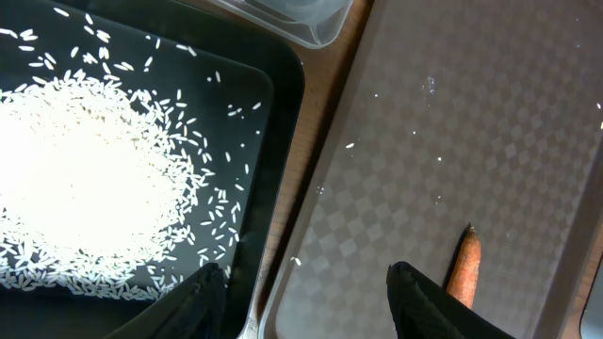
- Ignoring the half of the frame that the orange-brown stick at 462,287 is missing from, which half remains to look at, right or left?
- Right
- Would you agree or disagree that, from the camera's view, the orange-brown stick at 462,287 is not on the gripper's right?
- Disagree
